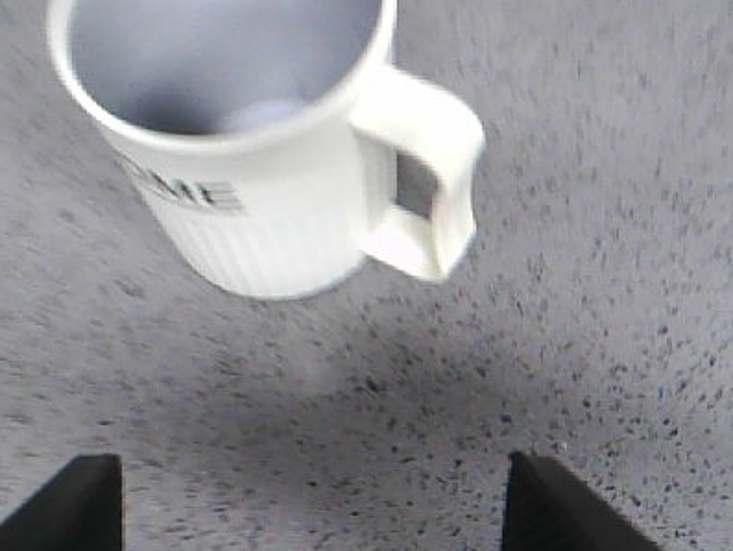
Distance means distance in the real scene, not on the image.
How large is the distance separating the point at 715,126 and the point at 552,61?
0.185ft

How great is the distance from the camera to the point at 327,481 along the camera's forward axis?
262 mm

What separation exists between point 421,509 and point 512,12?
6.98 inches

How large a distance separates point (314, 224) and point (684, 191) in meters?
0.125

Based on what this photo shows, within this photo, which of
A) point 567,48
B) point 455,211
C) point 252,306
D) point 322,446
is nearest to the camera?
point 455,211

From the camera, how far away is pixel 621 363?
10.71 inches

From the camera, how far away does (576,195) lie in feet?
0.971

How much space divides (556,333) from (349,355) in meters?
0.062

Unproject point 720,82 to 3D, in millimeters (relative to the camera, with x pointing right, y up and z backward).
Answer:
(116, 63, -311)

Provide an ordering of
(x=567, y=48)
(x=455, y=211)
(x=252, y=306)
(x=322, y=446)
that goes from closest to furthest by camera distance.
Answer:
(x=455, y=211) → (x=322, y=446) → (x=252, y=306) → (x=567, y=48)

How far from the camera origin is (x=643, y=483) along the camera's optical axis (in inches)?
10.12

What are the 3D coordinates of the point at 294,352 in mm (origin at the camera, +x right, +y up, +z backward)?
(-22, -24, -279)

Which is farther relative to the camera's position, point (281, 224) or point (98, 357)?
point (98, 357)

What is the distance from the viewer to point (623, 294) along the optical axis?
281 mm

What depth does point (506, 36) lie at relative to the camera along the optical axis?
324 mm

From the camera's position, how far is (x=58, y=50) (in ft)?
0.703

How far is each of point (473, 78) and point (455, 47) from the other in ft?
0.049

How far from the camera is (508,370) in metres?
0.273

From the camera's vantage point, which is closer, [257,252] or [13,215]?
[257,252]

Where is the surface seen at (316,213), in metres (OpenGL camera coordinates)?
(-0.013, 0.016, -0.239)

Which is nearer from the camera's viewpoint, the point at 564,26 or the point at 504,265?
the point at 504,265

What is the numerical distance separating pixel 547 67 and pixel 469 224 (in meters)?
0.089

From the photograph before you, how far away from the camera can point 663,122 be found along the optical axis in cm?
30.6
